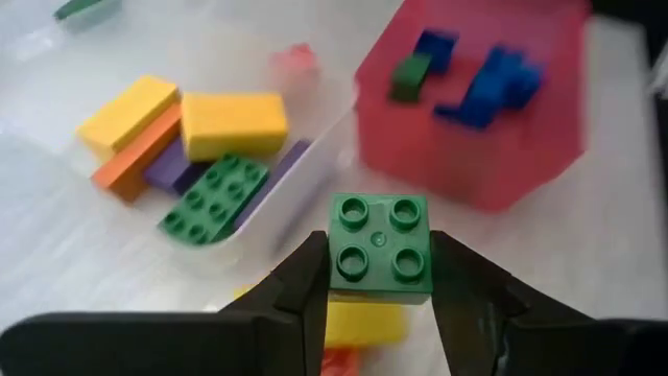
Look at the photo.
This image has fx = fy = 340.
(1) What is the distance between the green square four-stud brick at (379,224) and the yellow brick at (126,115), measured point to point, in inches? Reply in plain English.
Solution: Straight line: 7.4 inches.
(2) Which one is more distant from the lens: the yellow brick at (126,115) or the green square four-stud brick at (379,224)? Reply in plain English.
Solution: The yellow brick is deeper.
(3) How far does the yellow brick at (126,115) extend at its longest, in inches? Reply in plain English.
Solution: Probably 2.5 inches.
